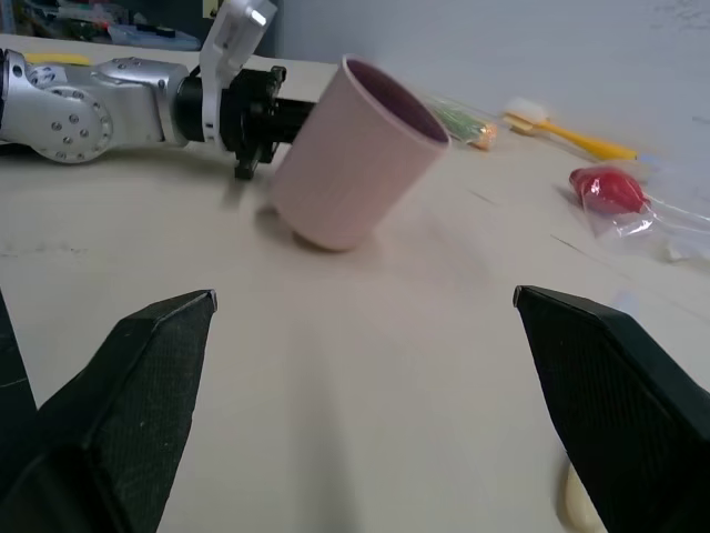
<question>Quick one: depth of the spot at pixel (51, 249)? Use a full sentence.</question>
<answer>Measured from the camera, the spot at pixel (51, 249) is 23.2 centimetres away.</answer>
<question>Locate a mug with one point.</question>
<answer>(348, 156)</answer>
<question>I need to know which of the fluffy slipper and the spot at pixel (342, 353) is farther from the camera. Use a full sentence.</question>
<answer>I don't see the fluffy slipper anywhere in the frame.</answer>
<question>Going by depth from the camera, is the spot at pixel (279, 395) the nearer one relative to the spot at pixel (194, 384)? (yes/no)</question>
<answer>No</answer>
